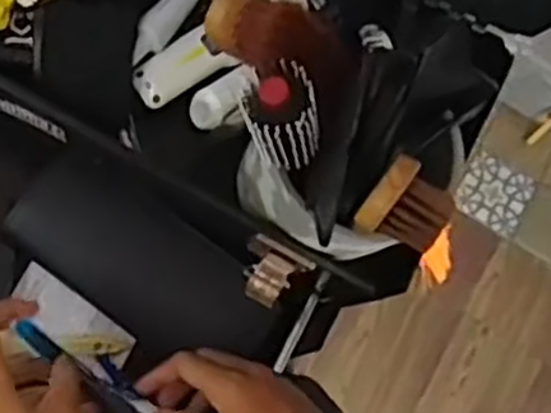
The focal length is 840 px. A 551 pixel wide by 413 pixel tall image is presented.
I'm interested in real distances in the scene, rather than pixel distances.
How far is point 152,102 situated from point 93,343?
203 millimetres

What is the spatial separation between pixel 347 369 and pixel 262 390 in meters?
1.002

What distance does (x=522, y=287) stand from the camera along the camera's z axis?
1.653 m

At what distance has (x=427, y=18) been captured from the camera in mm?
661

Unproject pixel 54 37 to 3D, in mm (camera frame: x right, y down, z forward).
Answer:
(-165, -126, 604)

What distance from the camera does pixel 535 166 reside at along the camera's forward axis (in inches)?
66.61

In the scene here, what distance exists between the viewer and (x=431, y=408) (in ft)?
5.099

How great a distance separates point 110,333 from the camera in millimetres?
678

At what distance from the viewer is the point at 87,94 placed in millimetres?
613

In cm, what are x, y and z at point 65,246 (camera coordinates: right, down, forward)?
(-17.2, 3.4, 67.1)

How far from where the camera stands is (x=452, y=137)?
575 mm

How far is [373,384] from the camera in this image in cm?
153.0

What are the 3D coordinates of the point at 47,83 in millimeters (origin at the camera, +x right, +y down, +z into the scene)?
(-169, -91, 601)

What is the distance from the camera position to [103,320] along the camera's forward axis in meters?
0.682
